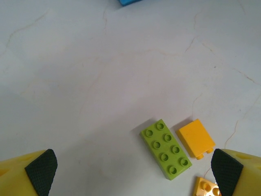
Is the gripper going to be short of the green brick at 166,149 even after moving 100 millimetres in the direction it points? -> Nope
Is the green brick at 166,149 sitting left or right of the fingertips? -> Right
